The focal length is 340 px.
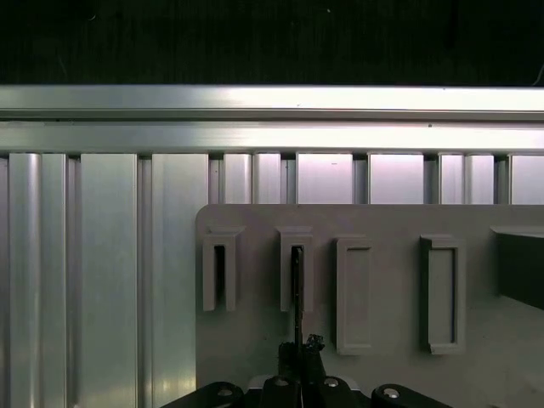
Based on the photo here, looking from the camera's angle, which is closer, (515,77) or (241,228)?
(241,228)

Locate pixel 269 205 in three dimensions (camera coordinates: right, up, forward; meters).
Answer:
(0.000, 0.002, 0.178)

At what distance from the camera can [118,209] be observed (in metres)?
0.183

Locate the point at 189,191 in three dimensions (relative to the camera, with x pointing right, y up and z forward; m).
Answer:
(-0.044, 0.009, 0.183)

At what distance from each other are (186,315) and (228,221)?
0.057 metres

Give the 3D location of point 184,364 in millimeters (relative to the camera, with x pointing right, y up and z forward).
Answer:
(-47, -85, 184)

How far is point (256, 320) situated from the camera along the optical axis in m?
0.179

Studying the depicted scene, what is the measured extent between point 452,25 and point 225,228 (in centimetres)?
113.2

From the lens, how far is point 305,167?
18.4 cm

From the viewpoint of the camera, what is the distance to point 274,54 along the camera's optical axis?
3.238 feet

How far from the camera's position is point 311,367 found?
0.426ft

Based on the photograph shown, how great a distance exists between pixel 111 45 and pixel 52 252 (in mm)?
1015

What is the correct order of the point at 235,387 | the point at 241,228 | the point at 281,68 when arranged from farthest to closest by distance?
the point at 281,68
the point at 241,228
the point at 235,387

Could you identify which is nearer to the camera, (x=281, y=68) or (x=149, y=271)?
(x=149, y=271)

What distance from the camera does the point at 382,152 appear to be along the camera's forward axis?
0.608ft

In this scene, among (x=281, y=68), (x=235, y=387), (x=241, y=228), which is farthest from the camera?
(x=281, y=68)

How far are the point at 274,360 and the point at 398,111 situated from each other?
150 millimetres

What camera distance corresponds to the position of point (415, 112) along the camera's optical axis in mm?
184

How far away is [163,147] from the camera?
0.182 meters

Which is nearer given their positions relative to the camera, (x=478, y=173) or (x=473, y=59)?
(x=478, y=173)

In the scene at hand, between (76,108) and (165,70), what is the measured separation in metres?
0.909

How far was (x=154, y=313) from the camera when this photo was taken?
0.602 ft

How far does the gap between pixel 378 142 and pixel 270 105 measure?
6.2 centimetres
